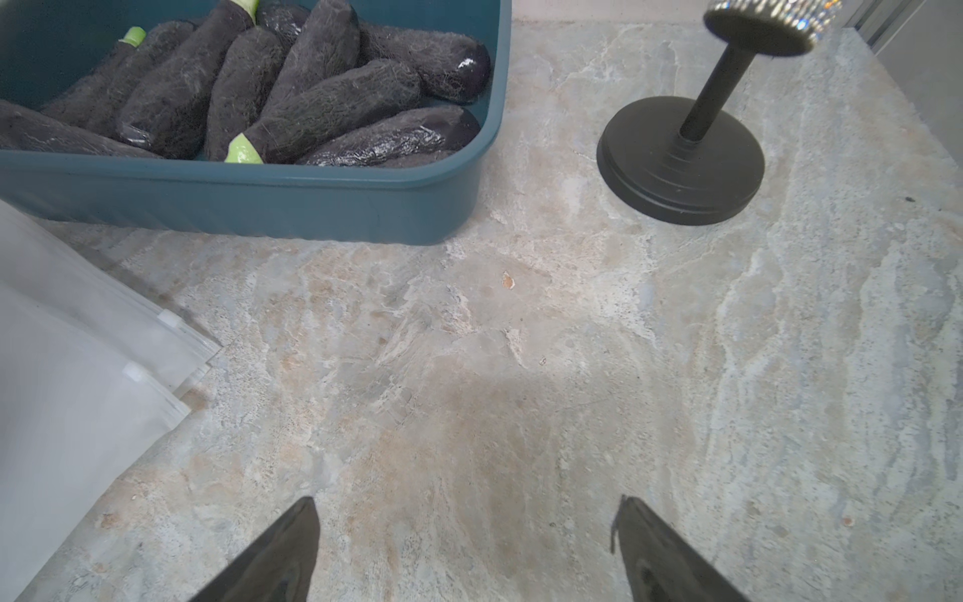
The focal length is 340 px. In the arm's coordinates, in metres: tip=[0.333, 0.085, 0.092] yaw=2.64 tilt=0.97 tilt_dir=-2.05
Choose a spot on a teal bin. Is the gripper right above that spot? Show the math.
Teal bin: pixel (413, 205)
Where the gripper would land: (473, 516)
Offset right in the image ≈ -0.031 m
Offset up in the image ≈ 0.132 m
Image right, in the arm's axes = (cos(yaw), sin(yaw)) = (cos(2.64), sin(2.64)) = (-0.877, 0.481)
Image up, in the arm's axes = (-sin(yaw), cos(yaw)) = (-0.481, -0.877)
Move = offset right × image right + offset up × image up = -0.031 × (-0.877, 0.481) + 0.132 × (-0.481, -0.877) = (-0.036, -0.131) m
New position = tip + move = (0.333, 0.085) + (-0.036, -0.131) = (0.297, -0.046) m
Distance to move = √((-0.036)² + (-0.131)²) = 0.136 m
Lined up (within 0.02 m)? 0.136 ≥ 0.02, so no
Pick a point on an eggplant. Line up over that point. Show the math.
Eggplant: pixel (359, 97)
Where the gripper would land: (473, 516)
Offset right in the image ≈ -0.078 m
Offset up in the image ≈ 0.234 m
Image right, in the arm's axes = (cos(yaw), sin(yaw)) = (cos(2.64), sin(2.64)) = (-0.877, 0.481)
Image up, in the arm's axes = (-sin(yaw), cos(yaw)) = (-0.481, -0.877)
Move = offset right × image right + offset up × image up = -0.078 × (-0.877, 0.481) + 0.234 × (-0.481, -0.877) = (-0.044, -0.243) m
New position = tip + move = (0.333, 0.085) + (-0.044, -0.243) = (0.289, -0.158) m
Distance to move = √((-0.044)² + (-0.243)²) = 0.247 m
Lined up before moving (within 0.02 m)? 0.247 ≥ 0.02, so no
